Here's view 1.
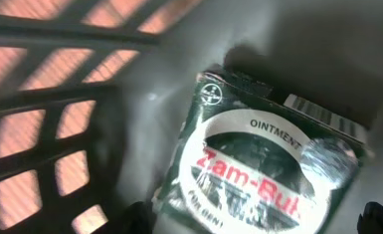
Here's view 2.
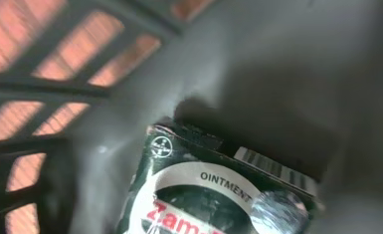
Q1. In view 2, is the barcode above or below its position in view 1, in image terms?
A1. Below.

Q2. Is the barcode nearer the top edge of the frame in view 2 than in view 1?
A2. No.

